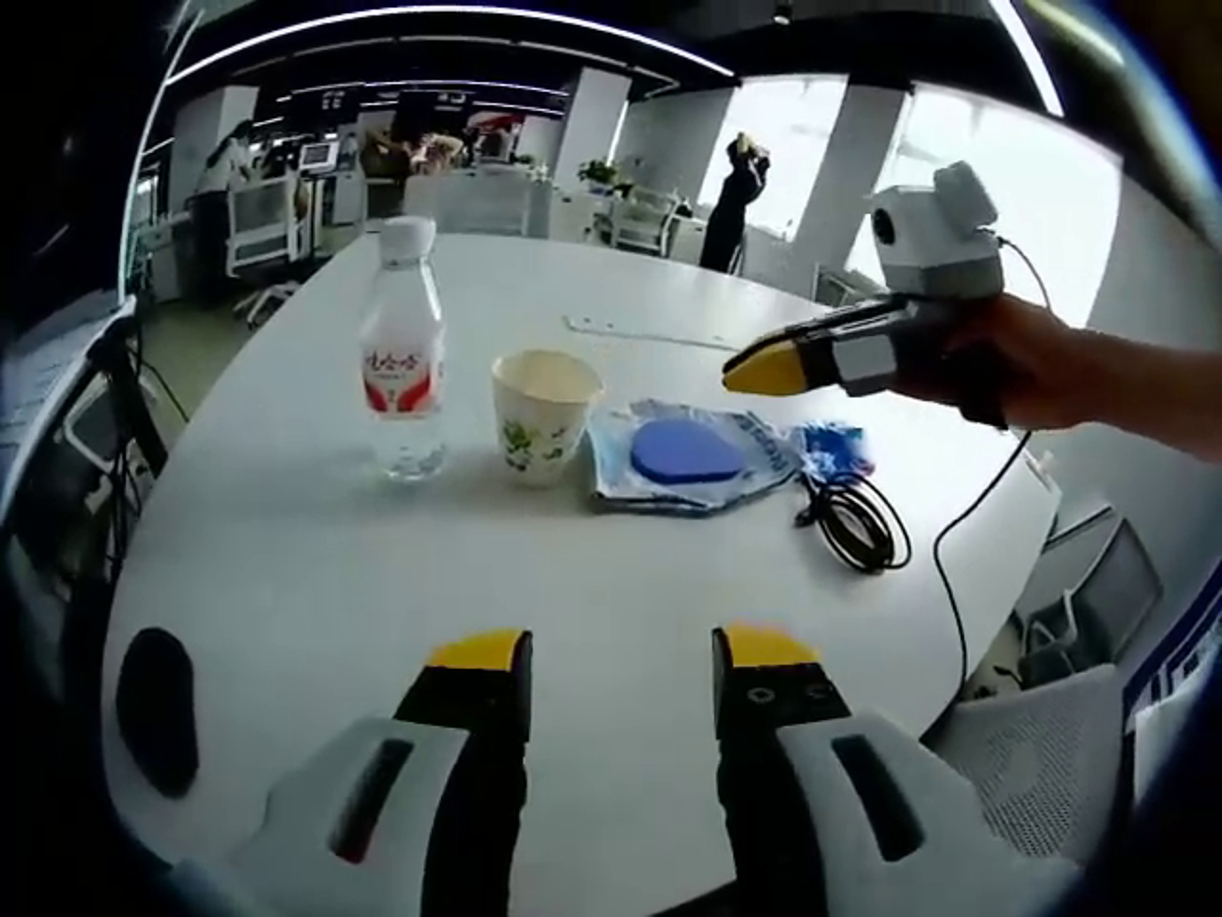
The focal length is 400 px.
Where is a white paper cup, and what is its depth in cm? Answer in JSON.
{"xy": [545, 421], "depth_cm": 24.5}
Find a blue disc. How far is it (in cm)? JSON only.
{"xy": [673, 449], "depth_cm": 34.5}
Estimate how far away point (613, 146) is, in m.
4.63
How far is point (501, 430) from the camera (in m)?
0.26
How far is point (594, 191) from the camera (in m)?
3.08
